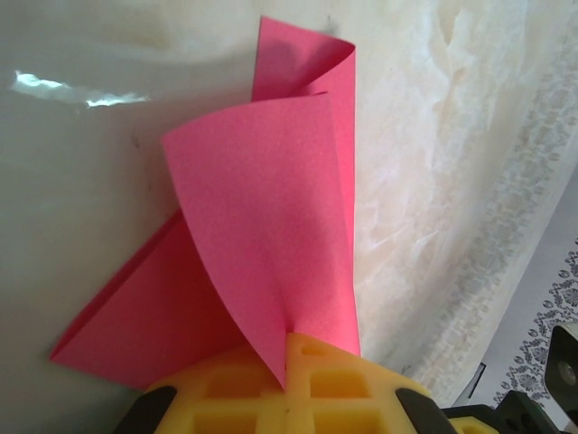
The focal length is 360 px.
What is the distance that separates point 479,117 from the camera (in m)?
0.14

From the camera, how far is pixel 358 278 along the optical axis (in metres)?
0.12

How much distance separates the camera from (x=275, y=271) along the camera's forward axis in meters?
0.07

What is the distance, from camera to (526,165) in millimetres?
244

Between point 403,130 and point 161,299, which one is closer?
point 161,299

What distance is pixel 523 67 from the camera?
156 millimetres

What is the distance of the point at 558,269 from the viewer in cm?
59.3

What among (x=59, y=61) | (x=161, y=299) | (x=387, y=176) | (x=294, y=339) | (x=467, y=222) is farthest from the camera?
(x=467, y=222)

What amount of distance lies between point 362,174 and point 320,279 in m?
0.03

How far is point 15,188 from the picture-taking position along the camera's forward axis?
1.59 inches

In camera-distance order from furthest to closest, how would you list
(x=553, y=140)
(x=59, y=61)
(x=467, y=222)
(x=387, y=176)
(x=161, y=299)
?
(x=553, y=140) → (x=467, y=222) → (x=387, y=176) → (x=161, y=299) → (x=59, y=61)

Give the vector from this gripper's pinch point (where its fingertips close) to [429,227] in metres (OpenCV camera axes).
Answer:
(0.060, -0.031, 0.053)

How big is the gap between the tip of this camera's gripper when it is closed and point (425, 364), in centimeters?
20.8

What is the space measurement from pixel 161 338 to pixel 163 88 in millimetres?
43

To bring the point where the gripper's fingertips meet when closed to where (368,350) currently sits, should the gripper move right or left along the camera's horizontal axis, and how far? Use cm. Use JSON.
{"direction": "right", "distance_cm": 3.6}

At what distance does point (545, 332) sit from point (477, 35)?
69.1 cm

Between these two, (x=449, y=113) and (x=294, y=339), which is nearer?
(x=294, y=339)

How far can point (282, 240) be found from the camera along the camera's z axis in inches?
2.78

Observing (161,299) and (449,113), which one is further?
(449,113)

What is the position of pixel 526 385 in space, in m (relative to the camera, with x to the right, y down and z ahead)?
(0.445, 0.303, 0.643)

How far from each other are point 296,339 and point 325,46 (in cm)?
6.4

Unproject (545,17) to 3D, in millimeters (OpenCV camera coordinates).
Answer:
(114, -87, 152)

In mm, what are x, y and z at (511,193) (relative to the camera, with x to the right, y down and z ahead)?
(158, -19, 244)

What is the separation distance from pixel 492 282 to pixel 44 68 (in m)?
0.39

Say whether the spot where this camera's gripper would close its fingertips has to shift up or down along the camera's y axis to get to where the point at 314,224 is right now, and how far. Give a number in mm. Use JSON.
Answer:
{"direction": "up", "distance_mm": 33}

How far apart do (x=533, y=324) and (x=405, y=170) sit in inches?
26.95

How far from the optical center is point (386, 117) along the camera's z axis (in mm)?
91
